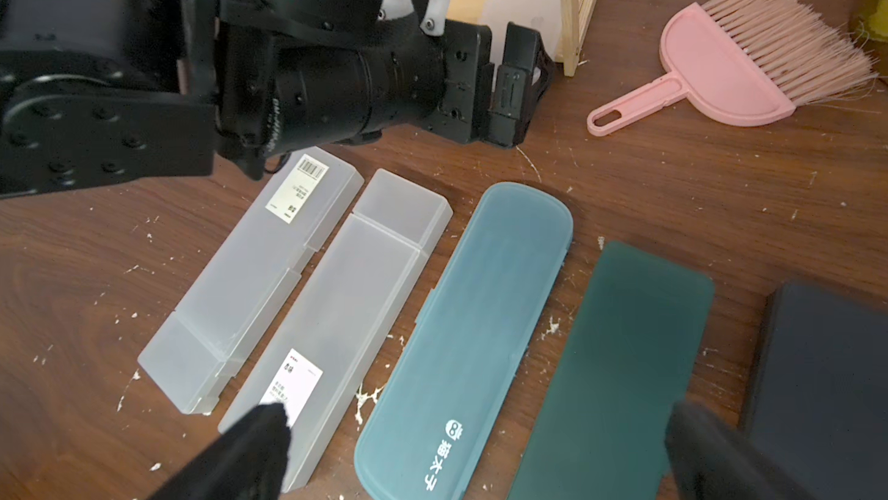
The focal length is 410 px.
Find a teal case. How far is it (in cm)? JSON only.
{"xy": [428, 428], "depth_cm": 26.7}
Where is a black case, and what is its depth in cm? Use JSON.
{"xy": [831, 418], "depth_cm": 21.6}
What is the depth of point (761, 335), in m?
0.25
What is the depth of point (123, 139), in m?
0.15
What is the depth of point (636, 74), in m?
0.36
